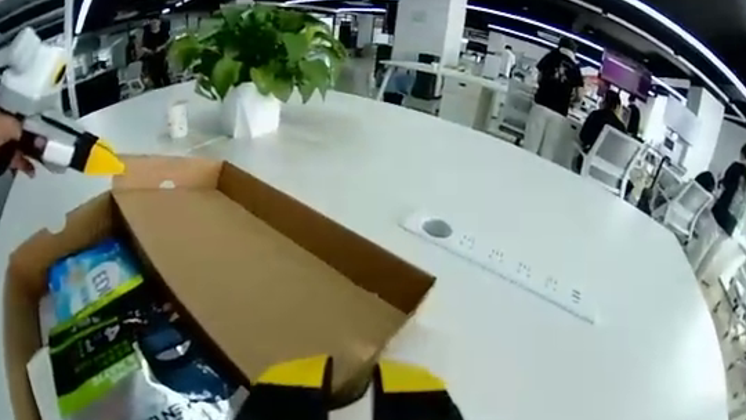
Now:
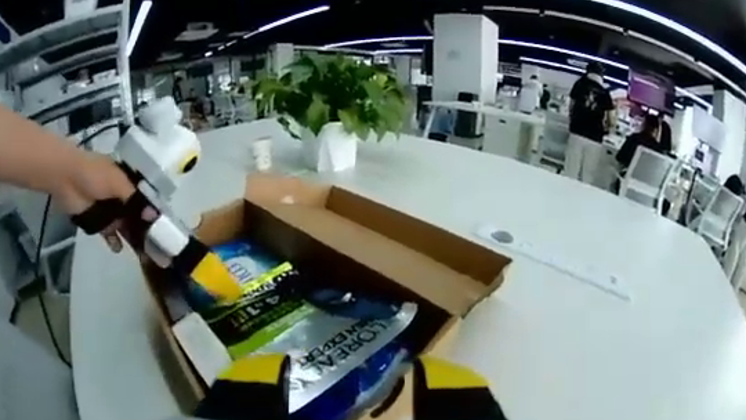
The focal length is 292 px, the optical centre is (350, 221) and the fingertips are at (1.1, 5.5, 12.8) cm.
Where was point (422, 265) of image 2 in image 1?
[319, 279]
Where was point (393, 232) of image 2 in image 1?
[289, 229]
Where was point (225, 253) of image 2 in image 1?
[95, 257]
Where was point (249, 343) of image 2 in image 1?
[77, 396]
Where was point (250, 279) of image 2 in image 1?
[109, 294]
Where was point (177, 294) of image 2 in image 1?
[49, 308]
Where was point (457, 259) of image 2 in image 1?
[368, 272]
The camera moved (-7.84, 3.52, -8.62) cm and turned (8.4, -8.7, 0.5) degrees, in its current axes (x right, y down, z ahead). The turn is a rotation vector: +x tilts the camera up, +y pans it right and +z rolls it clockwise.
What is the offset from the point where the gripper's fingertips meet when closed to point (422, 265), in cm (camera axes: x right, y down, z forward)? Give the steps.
In image 1: (319, 279)
Lens distortion: small
Without the rotation = (319, 279) rotated by (-8.4, 8.7, -0.5) degrees = (364, 325)
Shift in y = 325 - 265 = 60 px
Pixels from centre = 325 - 221 = 104 px
Depth = (focal length · move down - pixels from centre · move ahead) / shift = (292 · 3.52 - 104 · (-8.62)) / 60 = (1027.84 - (-896.48)) / 60 = 1924.32 / 60 = 32.1 cm
Right of the camera ≈ 8.1 cm
Down from the camera ≈ 5.0 cm
From the fingertips = (right, down, depth) - fingertips = (8.1, 5.0, 32.1) - (1.1, 5.5, 12.8) = (7.0, -0.5, 19.3) cm
Would closing now pinch that exact spot? no
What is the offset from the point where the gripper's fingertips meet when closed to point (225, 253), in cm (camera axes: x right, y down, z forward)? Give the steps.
In image 1: (95, 257)
Lens distortion: too large to triangulate
Estimated depth ≈ 33.3 cm
Right of the camera ≈ -15.3 cm
Down from the camera ≈ 3.9 cm
From the fingertips = (right, down, depth) - fingertips = (-15.3, 3.9, 33.3) - (1.1, 5.5, 12.8) = (-16.4, -1.6, 20.5) cm
Would closing now pinch that exact spot? no
